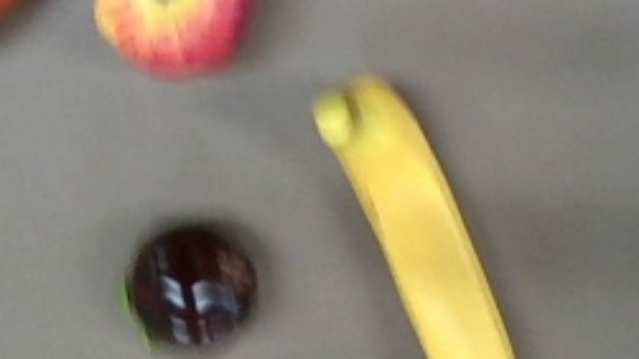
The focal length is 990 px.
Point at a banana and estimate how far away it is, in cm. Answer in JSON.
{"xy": [370, 128], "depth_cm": 40.2}
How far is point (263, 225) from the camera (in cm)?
48.0
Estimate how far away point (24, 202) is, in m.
0.486
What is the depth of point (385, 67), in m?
0.466
